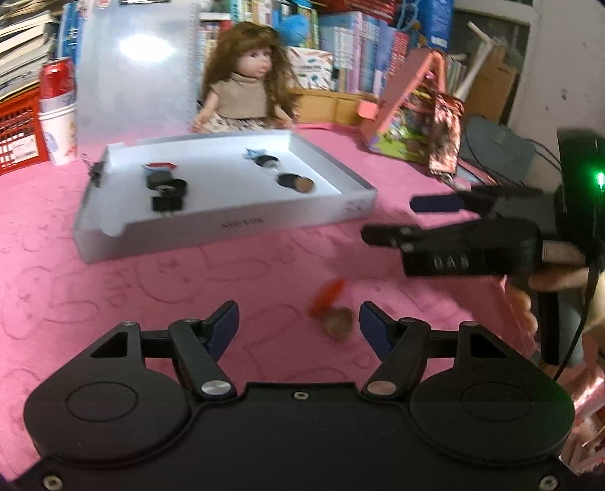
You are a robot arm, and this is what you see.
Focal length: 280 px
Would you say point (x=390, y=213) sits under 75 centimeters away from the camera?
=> yes
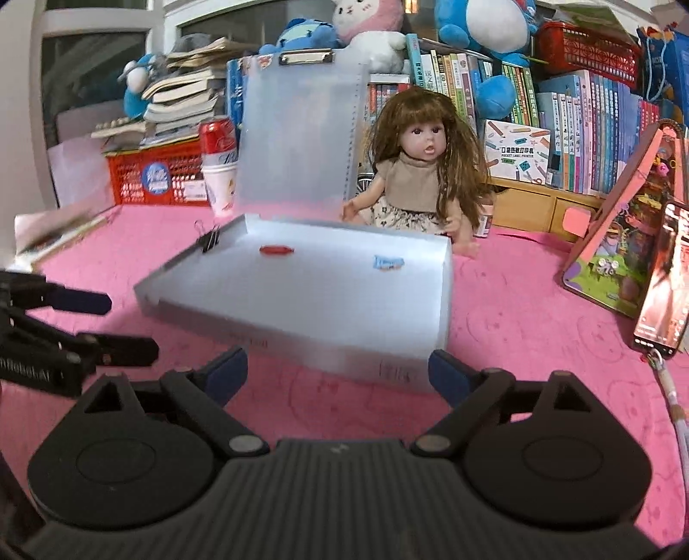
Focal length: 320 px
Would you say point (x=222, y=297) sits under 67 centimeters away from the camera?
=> yes
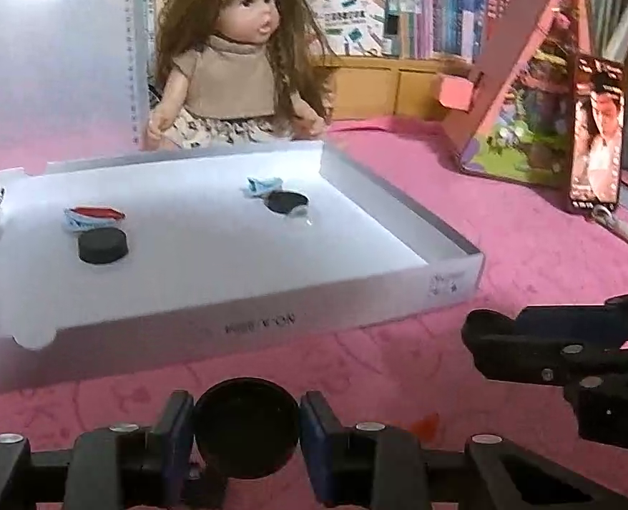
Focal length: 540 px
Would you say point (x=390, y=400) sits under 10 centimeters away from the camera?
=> no
